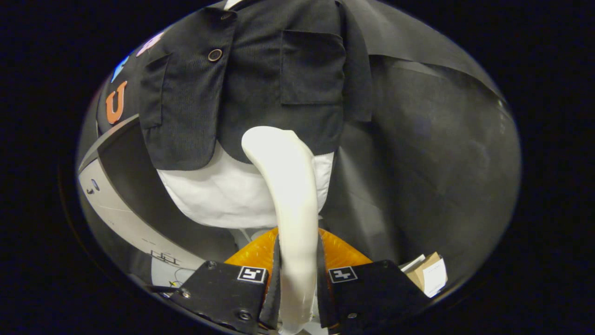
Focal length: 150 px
> The spot at pixel (332, 243) closer than the spot at pixel (236, 260)? Reply YES or NO.
NO.
> Can you tell how far the spot at pixel (336, 260) is from the camera? (Unit: cm)
8.3 centimeters.
> Camera-to-spot at pixel (277, 246) range? (Unit: cm)
10.3 centimeters.
> distance camera the spot at pixel (328, 253)
(Unit: cm)
9.3 centimeters.
> Distance of the spot at pixel (236, 260) relative to the spot at pixel (336, 260)? (Unit: cm)
6.8 centimeters.
> Estimate the real-world distance between the spot at pixel (336, 257) and the spot at pixel (288, 274). (Unit: cm)
3.9 centimeters.
> How far is the spot at pixel (336, 257) from where the picture was taken? (Unit: cm)
8.7 centimeters.
> The spot at pixel (288, 274) — depth? (Unit: cm)
8.5 centimeters.
